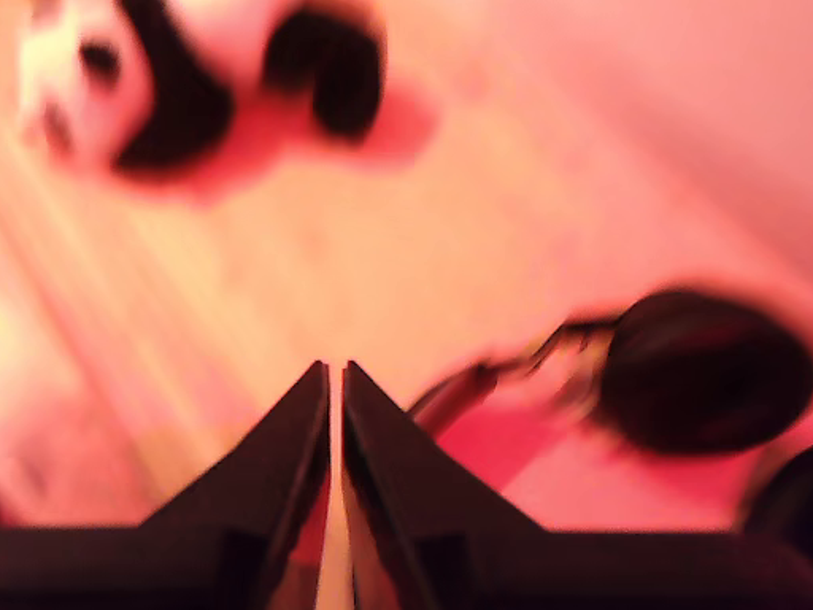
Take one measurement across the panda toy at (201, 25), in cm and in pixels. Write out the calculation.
True size ~ 14.7 cm
Edges: (19, 49), (338, 8)
Apparent size = sqrt((338 - 19)**2 + (49 - 8)**2) = 322 px
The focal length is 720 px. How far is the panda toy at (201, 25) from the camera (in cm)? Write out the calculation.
Distance from the camera = focal length * true size / apparent size = 720 * 14.7 / 322 = 32.9 cm
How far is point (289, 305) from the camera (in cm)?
31.3
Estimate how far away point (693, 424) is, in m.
0.253
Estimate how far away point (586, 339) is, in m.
0.297
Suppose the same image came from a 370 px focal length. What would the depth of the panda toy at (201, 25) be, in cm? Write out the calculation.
Distance from the camera = focal length * true size / apparent size = 370 * 14.7 / 322 = 16.9 cm
